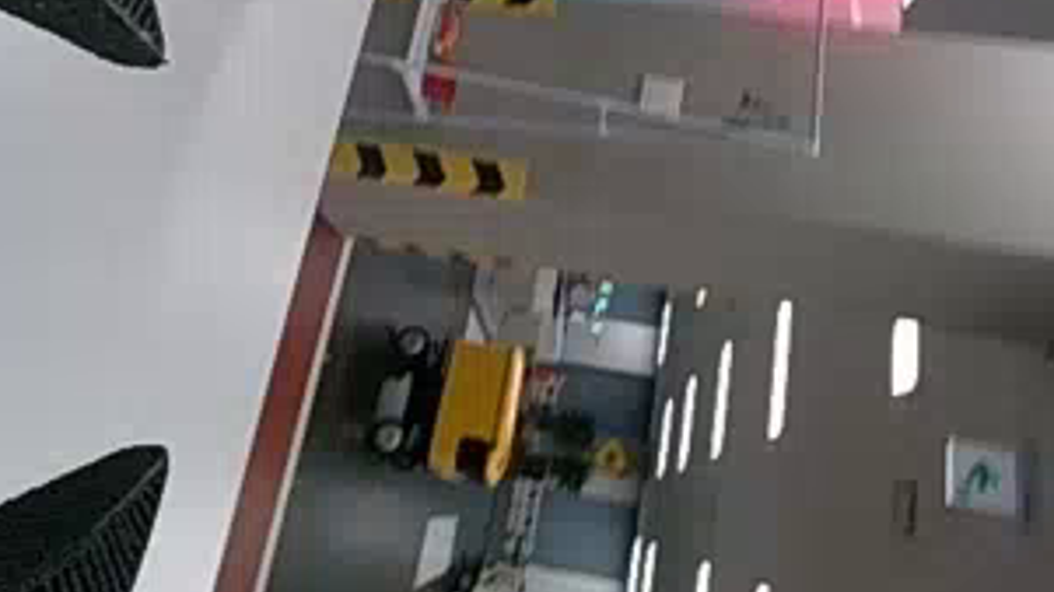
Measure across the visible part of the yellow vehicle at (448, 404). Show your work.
True size ≈ 71.5 cm
Edges: (437, 473), (459, 342)
Size in pixels = √((459 − 437)² + (473 − 342)²) = 133 px
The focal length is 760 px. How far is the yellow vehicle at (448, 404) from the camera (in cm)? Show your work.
Distance from the camera = focal length × true size ÷ size in pixels = 760 × 71.5 ÷ 133 = 408.6 cm
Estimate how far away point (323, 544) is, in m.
3.647
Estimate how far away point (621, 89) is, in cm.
234.2
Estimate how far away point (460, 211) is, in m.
2.565
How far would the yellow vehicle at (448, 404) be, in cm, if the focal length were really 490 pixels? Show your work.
Distance from the camera = focal length × true size ÷ size in pixels = 490 × 71.5 ÷ 133 = 263.4 cm
